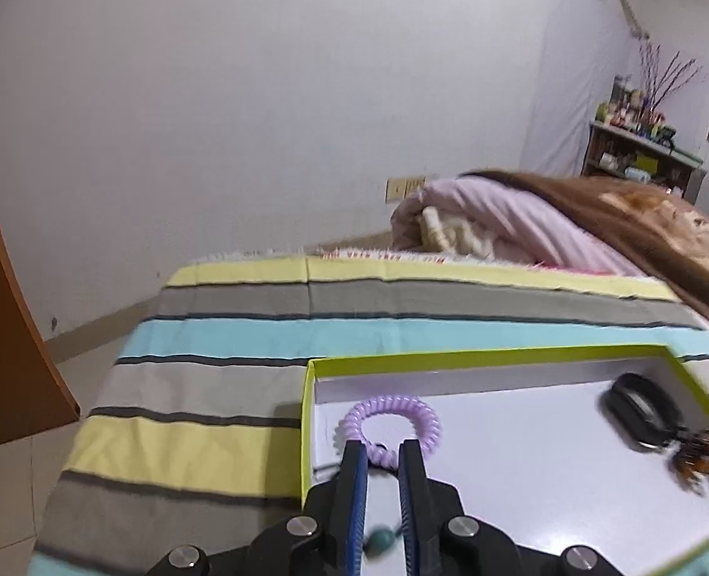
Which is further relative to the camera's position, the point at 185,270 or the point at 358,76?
the point at 358,76

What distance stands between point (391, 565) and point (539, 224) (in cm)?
55.0

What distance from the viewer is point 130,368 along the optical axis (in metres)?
0.241

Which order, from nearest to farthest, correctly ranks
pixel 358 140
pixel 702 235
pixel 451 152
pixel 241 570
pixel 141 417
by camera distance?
pixel 241 570
pixel 141 417
pixel 702 235
pixel 358 140
pixel 451 152

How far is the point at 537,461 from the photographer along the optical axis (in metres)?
0.183

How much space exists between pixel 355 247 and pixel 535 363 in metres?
1.258

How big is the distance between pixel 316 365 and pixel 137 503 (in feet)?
0.417

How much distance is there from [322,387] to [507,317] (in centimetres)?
17.6

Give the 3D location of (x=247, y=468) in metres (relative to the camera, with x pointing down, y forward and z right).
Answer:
(0.092, 0.181, -0.058)

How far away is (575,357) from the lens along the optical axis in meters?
0.228

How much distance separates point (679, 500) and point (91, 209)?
1262mm

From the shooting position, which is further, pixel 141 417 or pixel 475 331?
pixel 475 331

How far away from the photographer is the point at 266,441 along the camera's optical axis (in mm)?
196

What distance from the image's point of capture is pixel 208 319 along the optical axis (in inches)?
11.43

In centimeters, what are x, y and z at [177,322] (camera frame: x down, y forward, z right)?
(2.3, 28.8, -14.4)

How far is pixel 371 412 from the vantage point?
0.211 meters

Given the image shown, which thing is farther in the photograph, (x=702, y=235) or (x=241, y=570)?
(x=702, y=235)

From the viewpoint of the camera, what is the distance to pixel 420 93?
50.28 inches

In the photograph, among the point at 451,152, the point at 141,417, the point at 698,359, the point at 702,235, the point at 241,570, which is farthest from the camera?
the point at 451,152

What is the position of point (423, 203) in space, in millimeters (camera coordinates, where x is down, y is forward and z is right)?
(-158, 689, 123)

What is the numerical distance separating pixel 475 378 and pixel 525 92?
1.793 m

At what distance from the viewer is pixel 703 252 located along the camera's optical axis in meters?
0.625

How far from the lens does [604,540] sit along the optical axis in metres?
0.135
